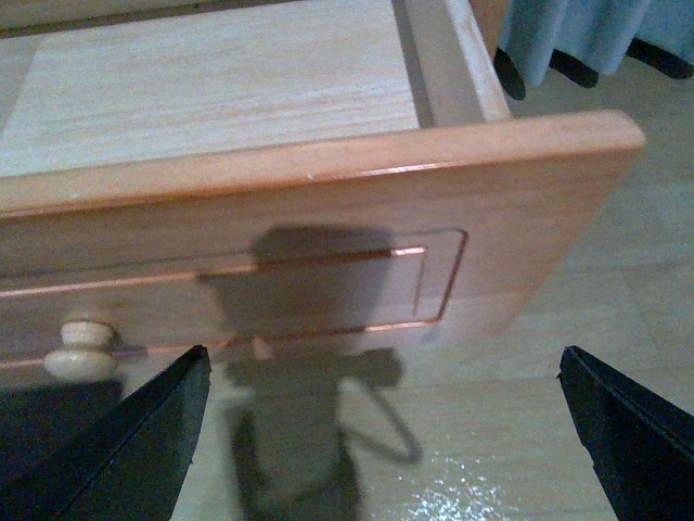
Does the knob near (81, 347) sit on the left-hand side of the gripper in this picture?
Yes

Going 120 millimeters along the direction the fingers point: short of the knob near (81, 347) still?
No

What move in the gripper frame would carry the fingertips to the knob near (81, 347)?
Left: 109 millimeters, down: 39 millimeters and forward: 49 millimeters

